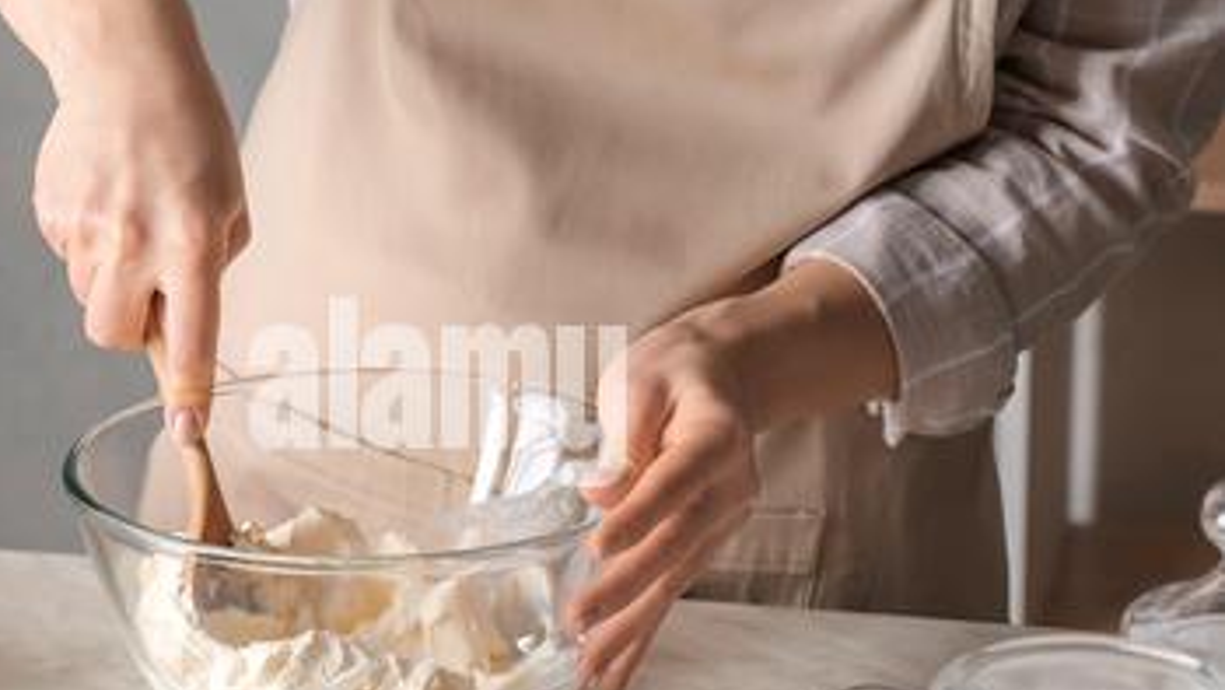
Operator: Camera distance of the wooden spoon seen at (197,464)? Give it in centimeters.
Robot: 187.4 cm
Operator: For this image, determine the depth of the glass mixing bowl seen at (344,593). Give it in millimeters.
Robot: 1842 mm
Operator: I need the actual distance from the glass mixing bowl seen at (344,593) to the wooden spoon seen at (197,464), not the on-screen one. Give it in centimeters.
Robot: 9.0 cm
